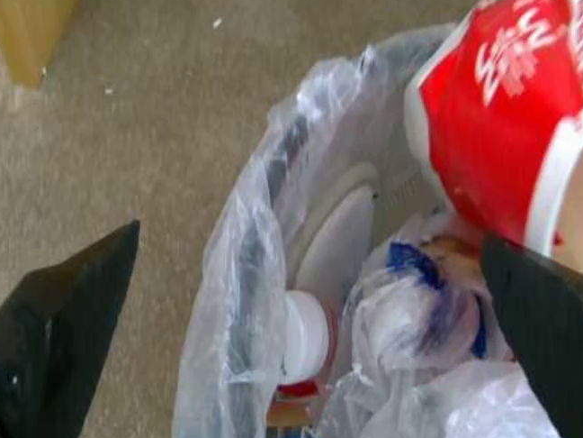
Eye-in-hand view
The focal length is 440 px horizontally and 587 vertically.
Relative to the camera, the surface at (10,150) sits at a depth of 0.435 m.
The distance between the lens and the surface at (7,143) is 0.437 m.
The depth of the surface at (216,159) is 0.487 m.
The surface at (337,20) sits 0.619 m from the camera.
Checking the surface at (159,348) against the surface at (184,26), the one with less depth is the surface at (159,348).
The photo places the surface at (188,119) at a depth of 0.498 m.
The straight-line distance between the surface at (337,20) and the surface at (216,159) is 0.251 m.
